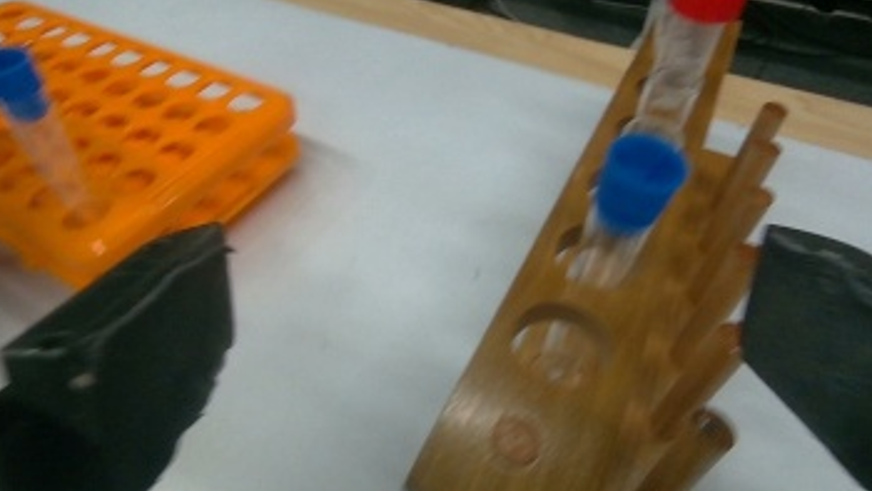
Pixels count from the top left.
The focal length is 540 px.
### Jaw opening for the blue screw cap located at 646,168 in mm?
15 mm.

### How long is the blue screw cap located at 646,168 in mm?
22 mm.

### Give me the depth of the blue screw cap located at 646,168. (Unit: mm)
112 mm.

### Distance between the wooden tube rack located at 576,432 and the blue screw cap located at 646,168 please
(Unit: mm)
57 mm.

